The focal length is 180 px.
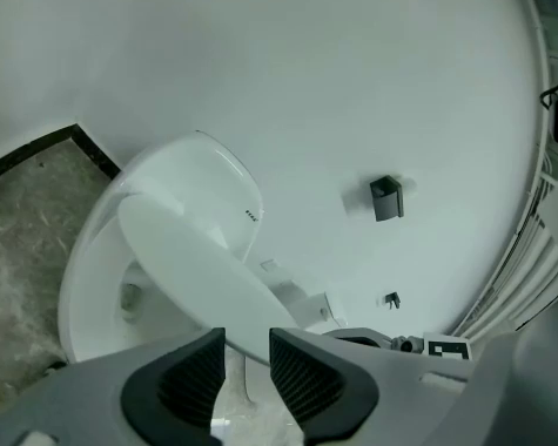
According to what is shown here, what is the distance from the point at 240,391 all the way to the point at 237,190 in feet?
3.893

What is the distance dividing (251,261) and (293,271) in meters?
0.288

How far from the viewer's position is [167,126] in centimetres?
57.9

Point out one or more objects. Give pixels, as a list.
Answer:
- lid (186,257)
- bowl (96,298)

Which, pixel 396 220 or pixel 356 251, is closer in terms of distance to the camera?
pixel 396 220

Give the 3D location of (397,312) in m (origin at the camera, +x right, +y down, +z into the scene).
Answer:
(1.396, 0.974, 1.743)

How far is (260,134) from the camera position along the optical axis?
655 mm

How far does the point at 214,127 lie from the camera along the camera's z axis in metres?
0.615

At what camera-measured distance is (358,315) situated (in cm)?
165.7

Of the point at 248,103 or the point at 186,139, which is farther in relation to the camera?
the point at 248,103

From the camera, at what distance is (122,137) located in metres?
0.557

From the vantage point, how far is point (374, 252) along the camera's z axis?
109.9 centimetres

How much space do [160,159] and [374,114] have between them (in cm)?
76.4

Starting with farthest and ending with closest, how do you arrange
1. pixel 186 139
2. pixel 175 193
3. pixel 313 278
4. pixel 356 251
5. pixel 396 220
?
1. pixel 313 278
2. pixel 356 251
3. pixel 396 220
4. pixel 175 193
5. pixel 186 139

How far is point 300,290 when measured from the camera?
129.1 cm

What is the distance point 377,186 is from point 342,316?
2.574ft

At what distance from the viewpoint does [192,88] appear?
519mm

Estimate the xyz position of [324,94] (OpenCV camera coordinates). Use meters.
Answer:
(0.179, -0.469, 0.589)
